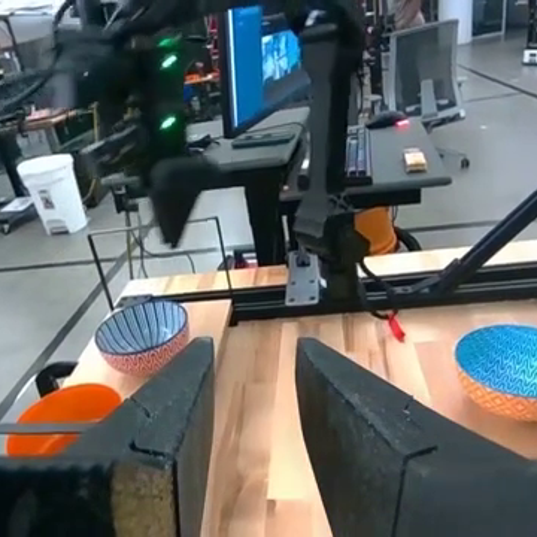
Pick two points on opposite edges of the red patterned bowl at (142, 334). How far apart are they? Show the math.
True size ≈ 11.7 cm
Opposite edges: (109, 364), (179, 304)
Apparent size = sqrt((179 - 109)^2 + (364 - 304)^2) = 92 px
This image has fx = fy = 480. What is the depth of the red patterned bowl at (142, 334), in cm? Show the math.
Depth = focal length * true size / apparent size = 480 * 11.7 / 92 = 61.0 cm
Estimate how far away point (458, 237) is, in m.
2.741
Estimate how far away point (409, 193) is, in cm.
100.3
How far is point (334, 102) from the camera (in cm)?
61.0
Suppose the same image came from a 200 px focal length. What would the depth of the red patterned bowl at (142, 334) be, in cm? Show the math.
Depth = focal length * true size / apparent size = 200 * 11.7 / 92 = 25.4 cm
